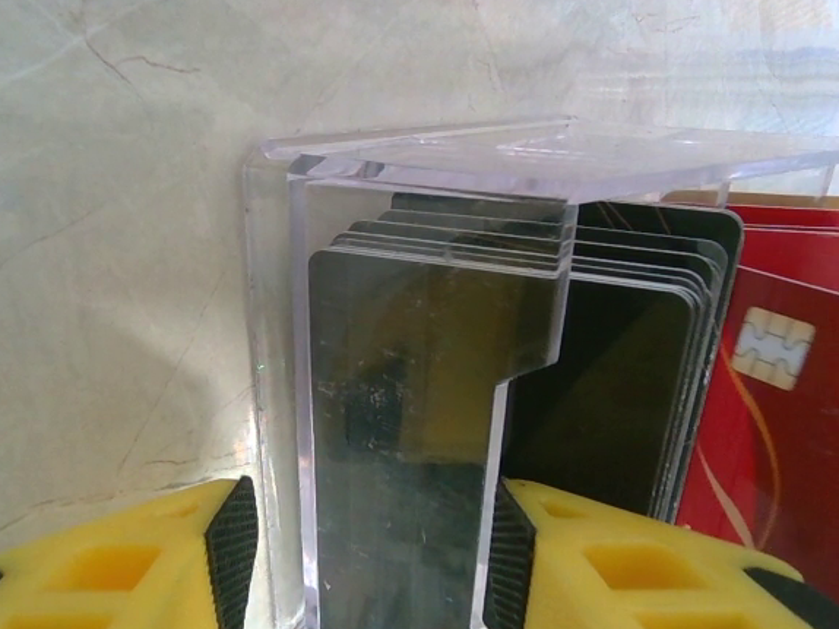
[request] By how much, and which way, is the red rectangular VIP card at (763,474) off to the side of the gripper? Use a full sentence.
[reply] Measured left/right from the fingertips, the red rectangular VIP card at (763,474) sits 6.8 cm right.
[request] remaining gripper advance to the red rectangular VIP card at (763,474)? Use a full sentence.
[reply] The along-axis distance from the fingertips to the red rectangular VIP card at (763,474) works out to 0.6 cm.
